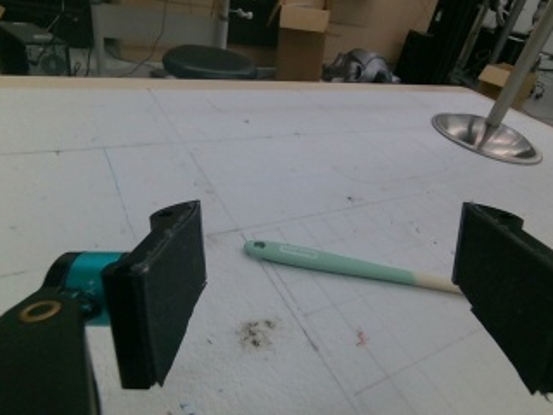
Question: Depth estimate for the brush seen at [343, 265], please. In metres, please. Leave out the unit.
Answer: 0.237

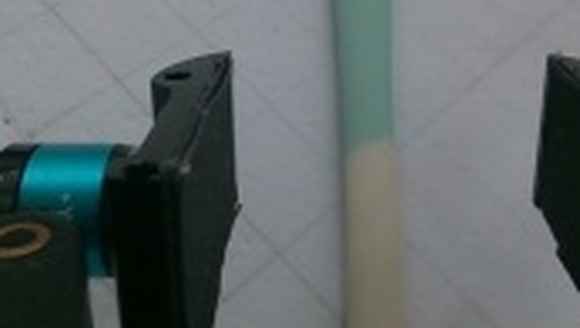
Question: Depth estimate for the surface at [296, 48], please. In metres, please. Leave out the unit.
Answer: 0.155

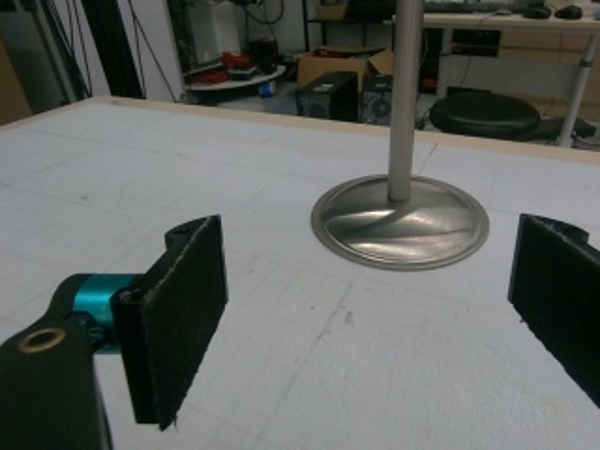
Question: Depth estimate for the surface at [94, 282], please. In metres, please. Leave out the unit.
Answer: 0.078

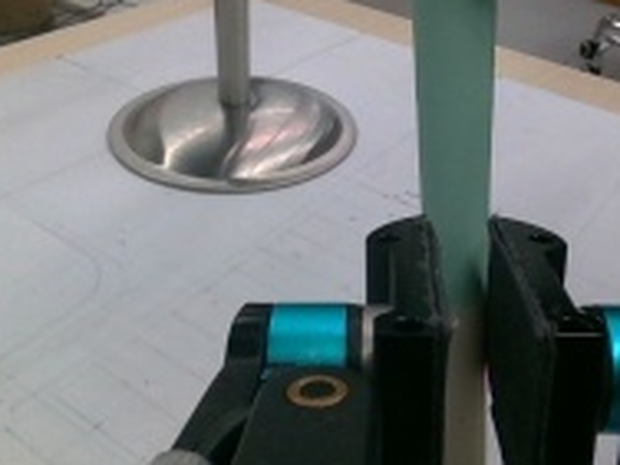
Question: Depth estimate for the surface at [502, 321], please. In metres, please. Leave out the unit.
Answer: 0.091

